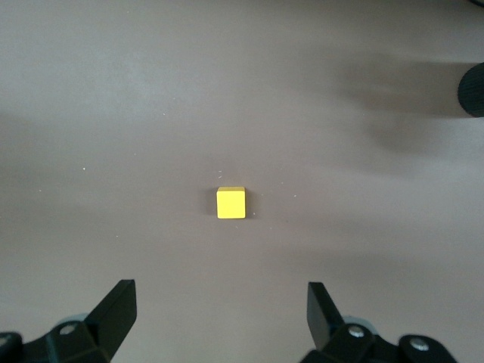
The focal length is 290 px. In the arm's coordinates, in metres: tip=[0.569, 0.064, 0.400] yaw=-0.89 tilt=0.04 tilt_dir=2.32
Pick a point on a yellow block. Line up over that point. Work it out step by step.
Yellow block: pixel (231, 197)
Spot straight below the gripper: (243, 192)
Error right in the picture ≈ -0.022 m
Error up in the picture ≈ -0.008 m
Picture right, in the arm's axes = (cos(yaw), sin(yaw)) = (cos(-0.89), sin(-0.89)) = (0.629, -0.777)
Picture up, in the arm's axes = (-sin(yaw), cos(yaw)) = (0.777, 0.629)
Move = error right × picture right + error up × picture up = -0.022 × (0.629, -0.777) + (-0.008) × (0.777, 0.629) = (-0.020, 0.012) m
New position = tip + move = (0.569, 0.064) + (-0.020, 0.012) = (0.549, 0.076) m
Distance to move = √((-0.020)² + 0.012²) = 0.023 m
Lined up already (within 0.02 m)? 0.023 ≥ 0.02, so no
